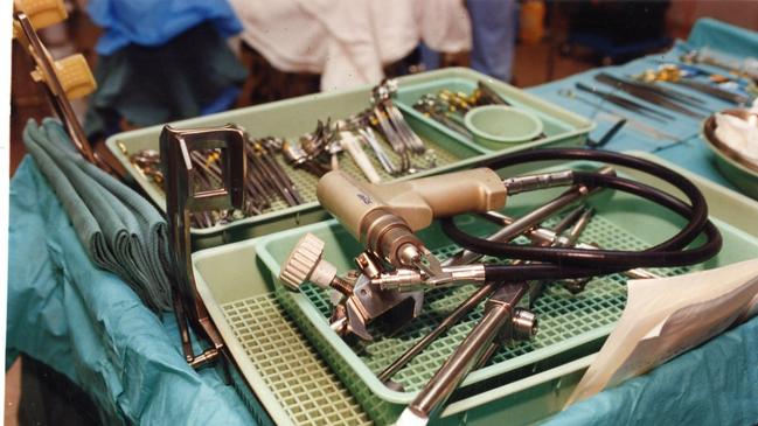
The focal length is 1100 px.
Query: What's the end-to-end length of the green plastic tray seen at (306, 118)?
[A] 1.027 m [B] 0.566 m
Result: [B]
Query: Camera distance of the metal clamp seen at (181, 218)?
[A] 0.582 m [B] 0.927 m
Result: [B]
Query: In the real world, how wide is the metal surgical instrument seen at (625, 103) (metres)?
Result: 0.013 m
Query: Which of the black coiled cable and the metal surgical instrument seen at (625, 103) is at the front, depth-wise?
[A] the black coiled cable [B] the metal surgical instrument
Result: [A]
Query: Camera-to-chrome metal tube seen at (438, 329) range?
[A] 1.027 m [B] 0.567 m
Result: [A]
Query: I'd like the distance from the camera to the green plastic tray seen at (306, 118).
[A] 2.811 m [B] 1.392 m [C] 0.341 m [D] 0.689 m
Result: [B]
